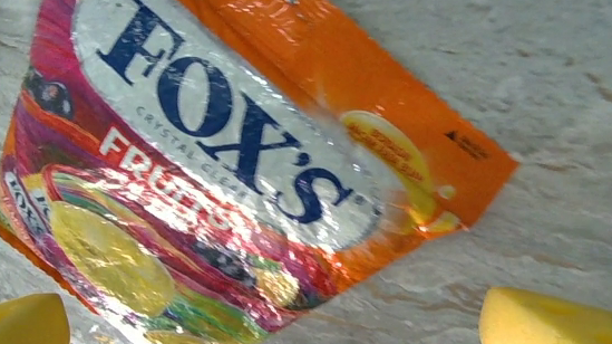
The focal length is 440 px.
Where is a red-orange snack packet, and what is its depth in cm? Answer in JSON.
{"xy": [220, 158], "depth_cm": 11.5}
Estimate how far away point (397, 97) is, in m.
0.111
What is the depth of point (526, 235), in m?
0.114
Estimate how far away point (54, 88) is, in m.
0.129
